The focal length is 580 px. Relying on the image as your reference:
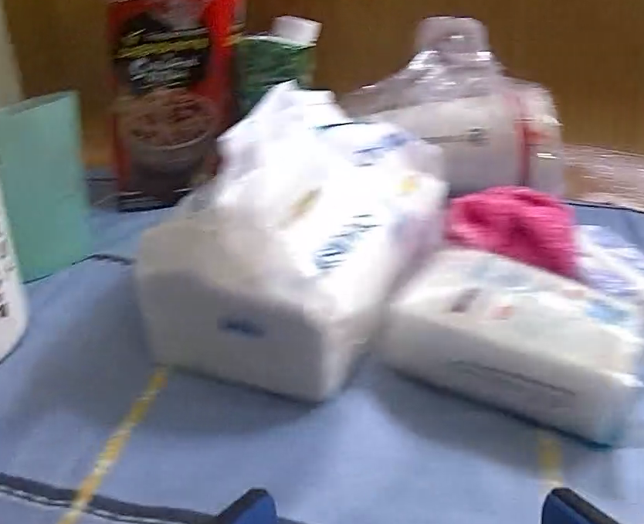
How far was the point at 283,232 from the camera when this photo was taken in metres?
0.20

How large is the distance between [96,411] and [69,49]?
39.6 centimetres

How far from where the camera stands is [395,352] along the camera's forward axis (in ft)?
0.69

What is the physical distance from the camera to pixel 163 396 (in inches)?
8.34

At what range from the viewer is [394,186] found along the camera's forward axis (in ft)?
0.85

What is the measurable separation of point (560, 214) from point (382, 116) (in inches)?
6.34

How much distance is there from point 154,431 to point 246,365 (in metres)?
0.04

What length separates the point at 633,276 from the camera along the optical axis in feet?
0.86

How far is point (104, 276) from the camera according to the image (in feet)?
0.99

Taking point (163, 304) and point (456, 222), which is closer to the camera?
point (163, 304)

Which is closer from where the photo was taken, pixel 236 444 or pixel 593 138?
pixel 236 444

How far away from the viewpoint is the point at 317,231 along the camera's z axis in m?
0.21

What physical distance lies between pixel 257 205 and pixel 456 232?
9.1 centimetres

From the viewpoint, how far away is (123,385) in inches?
8.61

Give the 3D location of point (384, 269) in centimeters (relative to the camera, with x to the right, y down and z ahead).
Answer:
(2.5, 0.3, 23.4)

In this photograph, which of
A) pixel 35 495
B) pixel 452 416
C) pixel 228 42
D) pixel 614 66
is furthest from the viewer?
pixel 614 66

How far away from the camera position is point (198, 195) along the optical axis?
0.22 metres

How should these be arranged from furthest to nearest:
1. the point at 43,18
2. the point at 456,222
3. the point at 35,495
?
the point at 43,18 → the point at 456,222 → the point at 35,495

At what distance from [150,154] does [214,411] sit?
23.3cm

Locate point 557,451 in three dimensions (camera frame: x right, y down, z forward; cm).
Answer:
(8.1, 6.5, 17.9)

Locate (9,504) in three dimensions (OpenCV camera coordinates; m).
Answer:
(-0.111, 0.075, 0.163)

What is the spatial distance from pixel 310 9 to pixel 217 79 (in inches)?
5.24
